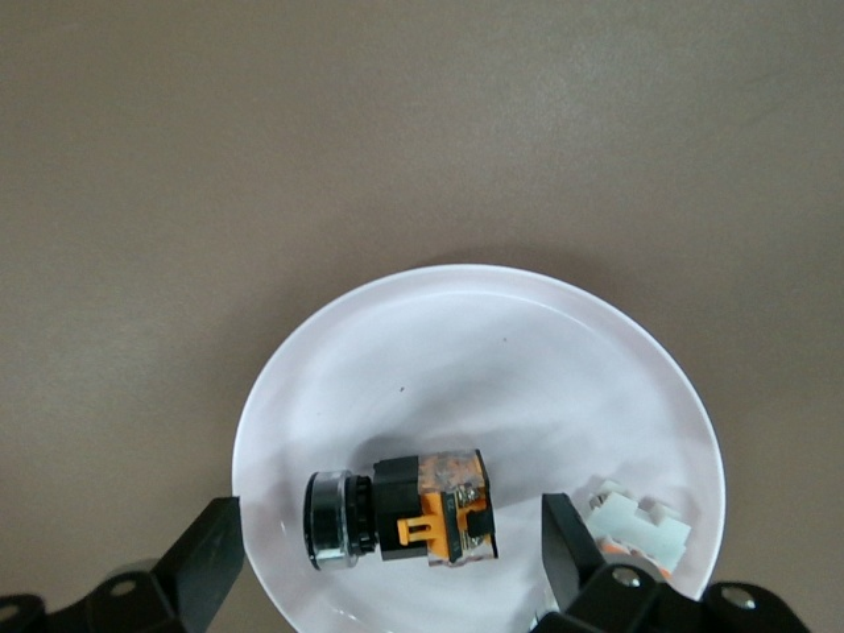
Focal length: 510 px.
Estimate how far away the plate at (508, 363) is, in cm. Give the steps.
Physical size ≈ 18.0 cm
Edges: (235, 449), (718, 449)
Size in pixels = 718 - 235 = 483 px
Depth = focal length * physical size / size in pixels = 510 * 18.0 / 483 = 19.0 cm
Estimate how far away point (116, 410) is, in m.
0.222
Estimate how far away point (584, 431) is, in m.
0.199
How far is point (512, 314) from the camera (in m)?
0.188
